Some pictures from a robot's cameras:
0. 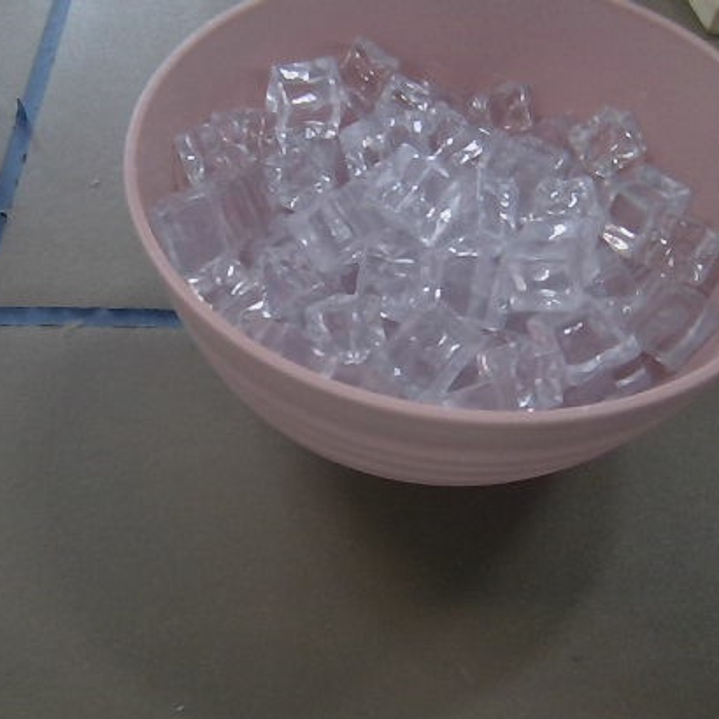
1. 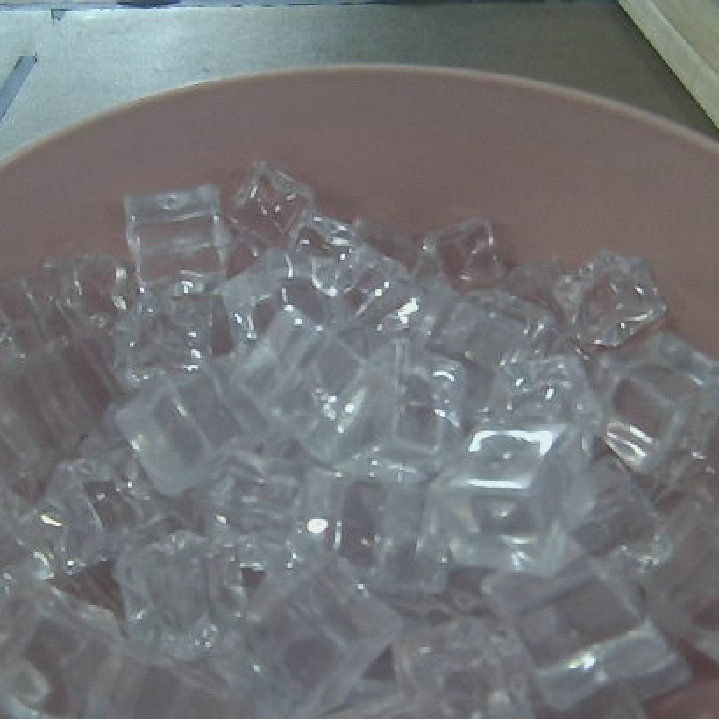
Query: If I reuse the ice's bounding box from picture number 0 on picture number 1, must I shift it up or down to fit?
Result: down
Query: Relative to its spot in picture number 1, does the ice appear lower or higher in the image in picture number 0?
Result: higher
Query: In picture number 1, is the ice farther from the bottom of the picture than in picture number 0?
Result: no
